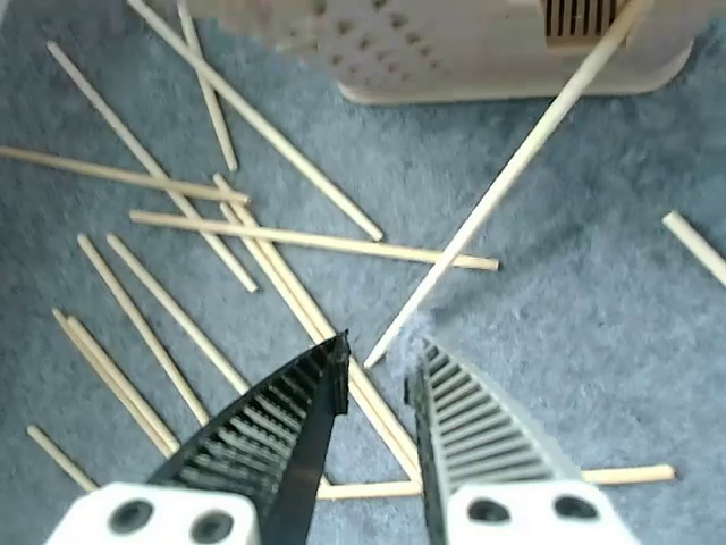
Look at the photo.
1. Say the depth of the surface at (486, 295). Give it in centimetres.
Maybe 22.4 centimetres.
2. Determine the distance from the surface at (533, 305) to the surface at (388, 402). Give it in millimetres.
About 81 millimetres, straight-line.
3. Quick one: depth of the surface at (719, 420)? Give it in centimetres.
I'd say 20.0 centimetres.
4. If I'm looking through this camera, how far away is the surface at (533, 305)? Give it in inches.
I'd estimate 8.6 inches.
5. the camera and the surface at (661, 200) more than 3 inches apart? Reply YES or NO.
YES.
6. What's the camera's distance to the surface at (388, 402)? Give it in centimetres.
About 24.4 centimetres.
